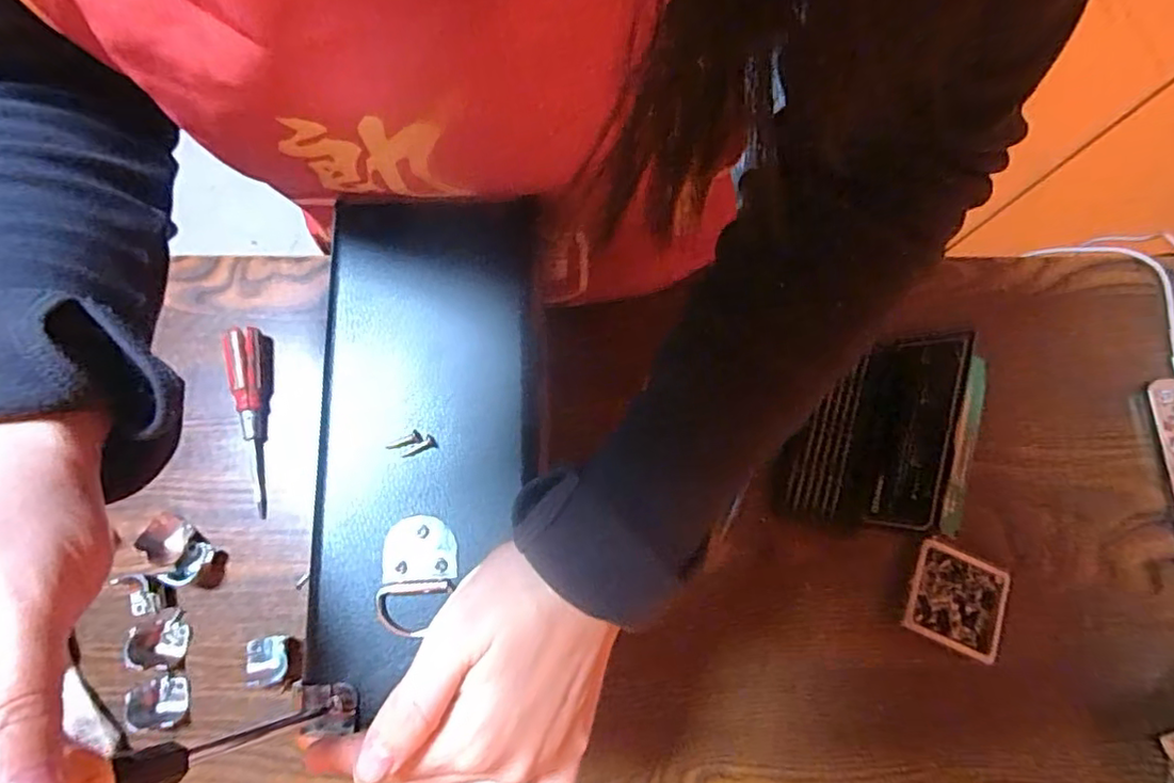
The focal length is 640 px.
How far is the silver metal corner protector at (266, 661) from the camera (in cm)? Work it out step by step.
Edges: (267, 636), (267, 687)
Actual size ~ 3.5 cm
Apparent size = 687 - 636 = 51 px
Depth = focal length * actual size / apparent size = 640 * 3.5 / 51 = 43.9 cm
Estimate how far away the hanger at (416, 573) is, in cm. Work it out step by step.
Edges: (425, 514), (407, 638)
Actual size ~ 5.0 cm
Apparent size = sqrt((425 - 407)**2 + (638 - 514)**2) = 125 px
Depth = focal length * actual size / apparent size = 640 * 5.0 / 125 = 25.6 cm
